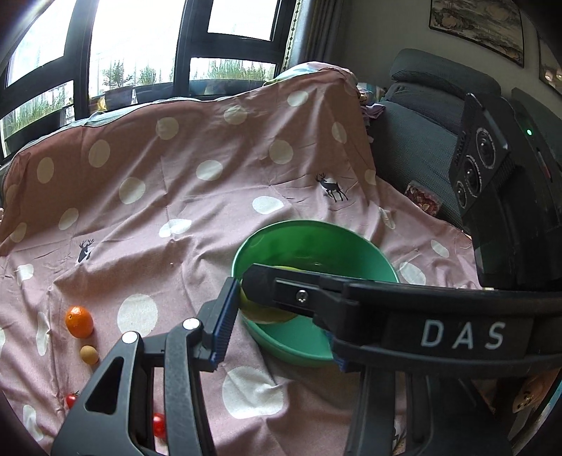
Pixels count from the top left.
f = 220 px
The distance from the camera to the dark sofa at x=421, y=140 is 24 in.
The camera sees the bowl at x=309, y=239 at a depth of 13 in.
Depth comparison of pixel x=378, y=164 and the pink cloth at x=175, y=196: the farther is pixel x=378, y=164.
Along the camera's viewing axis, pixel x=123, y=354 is 2 in out.
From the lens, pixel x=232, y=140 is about 21 in away.
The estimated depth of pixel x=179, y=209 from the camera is 16 in.
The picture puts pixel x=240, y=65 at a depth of 42 in.
